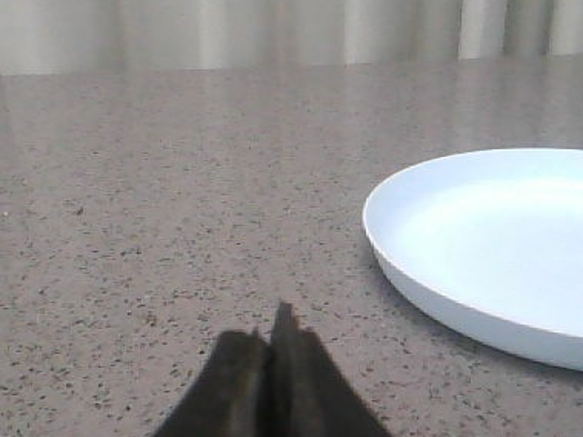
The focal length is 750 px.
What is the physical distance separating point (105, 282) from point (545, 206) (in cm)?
22.0

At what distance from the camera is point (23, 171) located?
447 millimetres

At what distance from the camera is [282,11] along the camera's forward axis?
2.253ft

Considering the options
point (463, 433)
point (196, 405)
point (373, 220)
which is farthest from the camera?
point (373, 220)

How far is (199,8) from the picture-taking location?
2.190 ft

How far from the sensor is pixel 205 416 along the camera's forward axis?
9.0cm

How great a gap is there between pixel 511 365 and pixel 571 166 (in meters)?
0.17

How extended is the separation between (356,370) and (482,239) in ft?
0.40

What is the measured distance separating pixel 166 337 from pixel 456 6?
517mm

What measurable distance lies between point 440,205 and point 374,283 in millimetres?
81

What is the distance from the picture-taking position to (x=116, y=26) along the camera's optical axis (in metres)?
0.67

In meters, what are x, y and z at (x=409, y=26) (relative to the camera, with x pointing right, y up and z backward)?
(0.109, 0.176, -0.697)

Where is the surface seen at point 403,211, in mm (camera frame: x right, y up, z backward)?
(54, 3, -363)

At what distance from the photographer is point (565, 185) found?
0.40 m

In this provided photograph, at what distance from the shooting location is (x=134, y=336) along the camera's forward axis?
281mm

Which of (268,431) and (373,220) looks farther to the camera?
(373,220)

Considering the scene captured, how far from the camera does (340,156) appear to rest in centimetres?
46.3

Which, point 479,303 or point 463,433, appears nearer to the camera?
point 463,433

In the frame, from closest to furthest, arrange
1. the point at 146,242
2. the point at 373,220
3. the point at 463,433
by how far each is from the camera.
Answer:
the point at 463,433, the point at 373,220, the point at 146,242

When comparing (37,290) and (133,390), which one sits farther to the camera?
(37,290)

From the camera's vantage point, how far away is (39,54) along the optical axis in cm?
66.3

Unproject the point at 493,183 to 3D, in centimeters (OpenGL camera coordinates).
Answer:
(10.5, 1.8, -39.7)

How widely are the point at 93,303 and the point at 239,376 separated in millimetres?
215
